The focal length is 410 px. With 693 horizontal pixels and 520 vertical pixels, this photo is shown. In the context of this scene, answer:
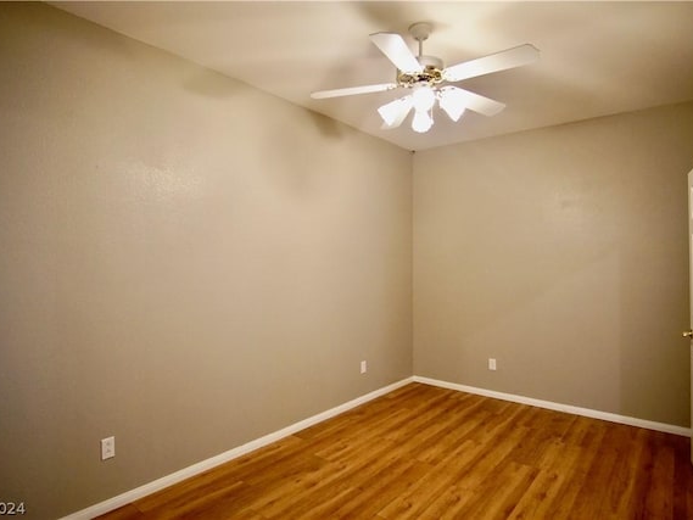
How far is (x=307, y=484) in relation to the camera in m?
2.58

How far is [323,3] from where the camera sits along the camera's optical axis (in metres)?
2.04

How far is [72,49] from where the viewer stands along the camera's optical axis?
2.14m

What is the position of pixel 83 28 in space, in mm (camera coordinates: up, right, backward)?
(1253, -1425, -2179)

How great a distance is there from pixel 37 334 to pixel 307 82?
2.29 m

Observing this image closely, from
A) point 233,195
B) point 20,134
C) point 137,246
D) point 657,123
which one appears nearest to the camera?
point 20,134

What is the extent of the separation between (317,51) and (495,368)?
3446mm

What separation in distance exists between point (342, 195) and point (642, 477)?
306 cm

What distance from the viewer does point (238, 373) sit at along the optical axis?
294 cm

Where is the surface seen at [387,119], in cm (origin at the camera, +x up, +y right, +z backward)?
(88, 26, -257)

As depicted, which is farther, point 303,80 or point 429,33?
point 303,80

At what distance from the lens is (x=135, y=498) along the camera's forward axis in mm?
2364

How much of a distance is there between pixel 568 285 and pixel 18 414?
13.6 ft

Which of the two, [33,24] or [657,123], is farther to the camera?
[657,123]

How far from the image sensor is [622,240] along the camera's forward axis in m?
3.58

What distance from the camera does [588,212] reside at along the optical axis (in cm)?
374

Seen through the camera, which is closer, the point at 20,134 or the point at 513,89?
the point at 20,134

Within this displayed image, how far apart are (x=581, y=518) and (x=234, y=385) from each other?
88.9 inches

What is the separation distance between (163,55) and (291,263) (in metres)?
1.69

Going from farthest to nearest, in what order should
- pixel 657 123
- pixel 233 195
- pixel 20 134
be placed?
1. pixel 657 123
2. pixel 233 195
3. pixel 20 134

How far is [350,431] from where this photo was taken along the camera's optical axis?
11.1ft

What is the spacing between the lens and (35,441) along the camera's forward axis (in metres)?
2.00

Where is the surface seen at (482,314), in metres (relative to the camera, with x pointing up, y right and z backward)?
(-0.58, 1.44, -4.33)
